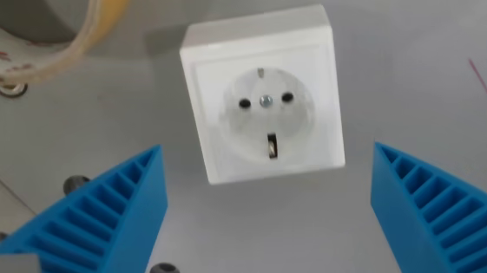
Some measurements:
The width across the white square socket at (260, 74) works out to 58 mm.
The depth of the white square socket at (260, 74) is 217 mm.
